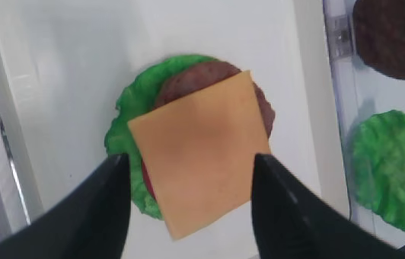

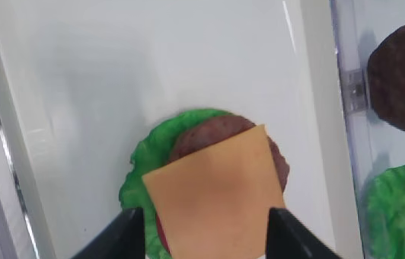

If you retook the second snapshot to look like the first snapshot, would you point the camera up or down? down
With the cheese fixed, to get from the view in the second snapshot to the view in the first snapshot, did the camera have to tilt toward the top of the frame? no
